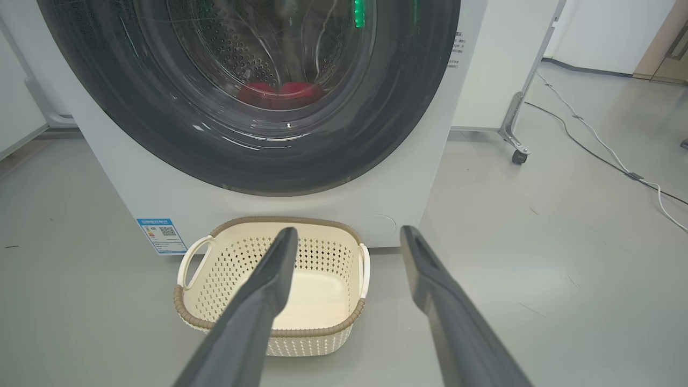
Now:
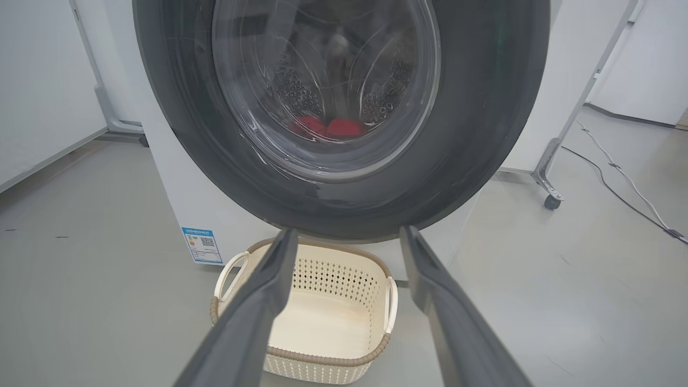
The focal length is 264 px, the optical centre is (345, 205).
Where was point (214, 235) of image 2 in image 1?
[172, 222]
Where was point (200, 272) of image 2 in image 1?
[165, 265]
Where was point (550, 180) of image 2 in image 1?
[516, 135]
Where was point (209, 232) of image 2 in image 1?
[168, 220]
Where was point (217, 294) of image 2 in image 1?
[180, 283]
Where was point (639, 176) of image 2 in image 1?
[600, 125]
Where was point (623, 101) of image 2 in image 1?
[583, 54]
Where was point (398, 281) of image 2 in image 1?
[370, 248]
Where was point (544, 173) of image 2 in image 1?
[510, 129]
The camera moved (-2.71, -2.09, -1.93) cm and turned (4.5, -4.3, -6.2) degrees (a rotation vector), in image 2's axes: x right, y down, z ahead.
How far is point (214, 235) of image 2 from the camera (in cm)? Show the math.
In image 1: (172, 222)
Lens distortion: small
Without the rotation = (172, 222) rotated by (-4.5, 4.3, 6.2) degrees = (196, 225)
Disparity in x = 196 - 214 = -18 px
Pixels from centre = 196 - 345 = -149 px
Depth = (focal length * move right - pixels from centre * move ahead) / disparity = (264 * (-2.71) - (-149) * (-1.93)) / (-18) = (-715.44 - 287.57) / (-18) = -1003.01 / (-18) = 55.7 cm
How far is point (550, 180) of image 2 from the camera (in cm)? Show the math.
In image 1: (516, 135)
Lens distortion: small
Without the rotation = (516, 135) rotated by (-4.5, 4.3, 6.2) degrees = (548, 174)
Disparity in y = 174 - 180 = -6 px, too small to triangulate
Estimated depth ~ 123.4 cm
